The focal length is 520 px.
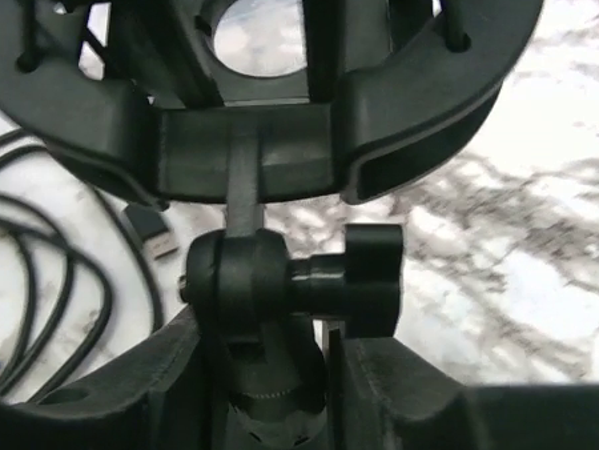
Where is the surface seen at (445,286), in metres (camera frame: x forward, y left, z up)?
(0.278, -0.078, -0.033)

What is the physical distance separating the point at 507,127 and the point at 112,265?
259mm

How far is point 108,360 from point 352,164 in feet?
0.759

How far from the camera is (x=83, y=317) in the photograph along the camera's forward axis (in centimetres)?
28.9

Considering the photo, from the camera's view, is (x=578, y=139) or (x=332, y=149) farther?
(x=578, y=139)

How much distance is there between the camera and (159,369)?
0.283ft

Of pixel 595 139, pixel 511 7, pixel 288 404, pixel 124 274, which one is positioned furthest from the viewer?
pixel 595 139

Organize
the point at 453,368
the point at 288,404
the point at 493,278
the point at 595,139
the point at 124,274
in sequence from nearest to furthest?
1. the point at 288,404
2. the point at 453,368
3. the point at 493,278
4. the point at 124,274
5. the point at 595,139

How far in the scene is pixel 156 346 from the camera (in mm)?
97

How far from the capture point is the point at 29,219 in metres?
0.331

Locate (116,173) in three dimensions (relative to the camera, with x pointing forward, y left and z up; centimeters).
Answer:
(9.1, 3.2, 0.9)

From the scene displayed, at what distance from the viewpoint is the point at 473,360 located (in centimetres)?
25.5

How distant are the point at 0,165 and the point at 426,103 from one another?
35.5cm

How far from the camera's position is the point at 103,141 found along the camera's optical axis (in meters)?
0.084

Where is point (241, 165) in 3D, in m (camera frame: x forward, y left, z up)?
(0.093, 0.010, 0.010)

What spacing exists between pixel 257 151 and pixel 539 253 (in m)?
0.236

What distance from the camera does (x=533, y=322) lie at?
262mm

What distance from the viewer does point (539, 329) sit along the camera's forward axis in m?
0.259

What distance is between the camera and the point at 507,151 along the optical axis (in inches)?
12.72

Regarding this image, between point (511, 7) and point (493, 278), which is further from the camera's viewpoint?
point (493, 278)

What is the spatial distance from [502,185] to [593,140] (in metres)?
0.069

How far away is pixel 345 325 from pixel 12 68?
0.234 feet

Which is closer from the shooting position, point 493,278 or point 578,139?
point 493,278
